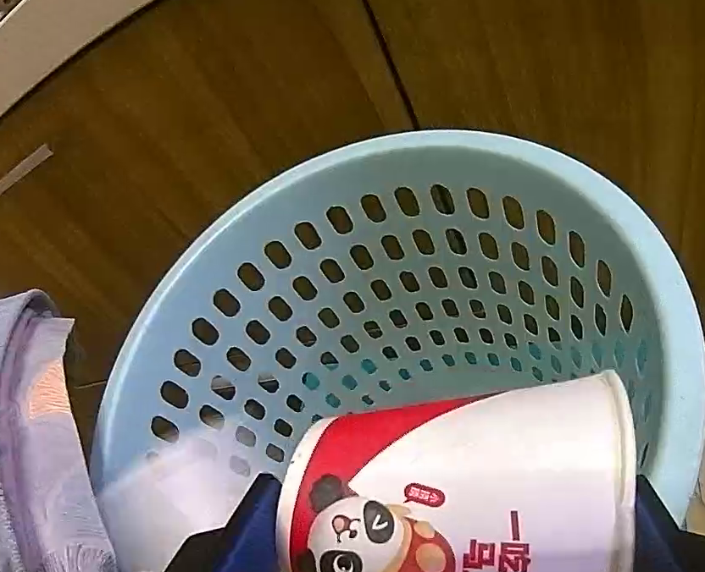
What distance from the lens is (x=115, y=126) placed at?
12.27 inches

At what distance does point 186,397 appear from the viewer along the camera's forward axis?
285mm

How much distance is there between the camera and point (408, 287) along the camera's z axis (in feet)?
1.10

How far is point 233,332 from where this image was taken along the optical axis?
1.000 feet

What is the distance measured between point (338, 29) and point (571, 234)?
0.528 feet

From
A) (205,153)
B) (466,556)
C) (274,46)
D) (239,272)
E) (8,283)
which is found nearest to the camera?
(466,556)

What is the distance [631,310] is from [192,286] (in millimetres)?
222

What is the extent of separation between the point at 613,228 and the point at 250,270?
0.20 meters

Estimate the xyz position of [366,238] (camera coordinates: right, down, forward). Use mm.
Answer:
(8, -28, 305)

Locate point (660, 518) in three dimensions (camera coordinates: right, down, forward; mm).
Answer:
(58, 44, 80)

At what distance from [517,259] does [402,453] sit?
0.19m

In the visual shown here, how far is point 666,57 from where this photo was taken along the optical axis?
0.761 ft

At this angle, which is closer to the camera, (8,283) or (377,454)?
(377,454)

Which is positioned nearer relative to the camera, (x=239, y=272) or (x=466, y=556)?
(x=466, y=556)

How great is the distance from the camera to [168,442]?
0.859 feet

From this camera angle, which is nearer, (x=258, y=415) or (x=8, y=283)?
(x=258, y=415)

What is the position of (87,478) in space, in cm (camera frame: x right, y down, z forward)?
(-11.6, 7.5, 19.0)

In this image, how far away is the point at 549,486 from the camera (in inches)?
3.64

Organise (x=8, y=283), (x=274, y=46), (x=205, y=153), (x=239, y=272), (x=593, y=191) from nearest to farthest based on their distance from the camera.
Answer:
(x=593, y=191) < (x=274, y=46) < (x=239, y=272) < (x=205, y=153) < (x=8, y=283)

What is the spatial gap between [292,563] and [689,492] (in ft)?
0.35

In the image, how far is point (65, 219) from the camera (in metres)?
0.39

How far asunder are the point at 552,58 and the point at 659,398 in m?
0.20

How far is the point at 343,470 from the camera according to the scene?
106mm
